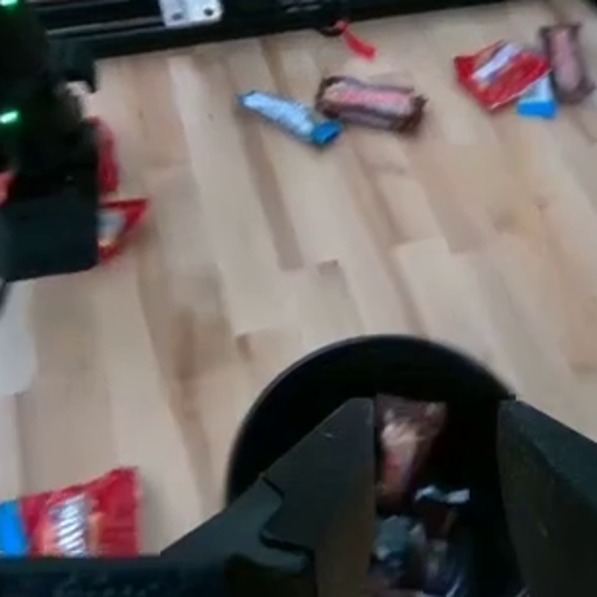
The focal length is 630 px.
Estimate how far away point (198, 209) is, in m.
0.493
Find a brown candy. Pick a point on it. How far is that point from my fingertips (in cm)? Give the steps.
Where the fingertips would meet: at (440, 426), depth ~ 11.0 cm
Brown candy: at (383, 107), depth ~ 54.5 cm
Forward = object depth - fingertip depth = 54.5 - 11.0 = 43.5 cm
Right of the fingertips ~ -0.9 cm
Down from the fingertips ~ -20.2 cm
Distance = sqrt(forward**2 + right**2 + down**2) = sqrt(43.5**2 + (-0.9)**2 + (-20.2)**2) = 48.0 cm
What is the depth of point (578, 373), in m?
0.442
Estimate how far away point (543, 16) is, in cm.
66.1
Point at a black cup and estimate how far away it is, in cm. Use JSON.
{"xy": [397, 366], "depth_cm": 32.8}
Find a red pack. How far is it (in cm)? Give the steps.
Location: (82, 516)
Edge pixels: (20, 515), (138, 511)
Apparent size = sqrt((138 - 20)**2 + (515 - 511)**2) = 118 px
Physical size ~ 6.8 cm
Distance = focal length * physical size / apparent size = 630 * 6.8 / 118 = 36.3 cm
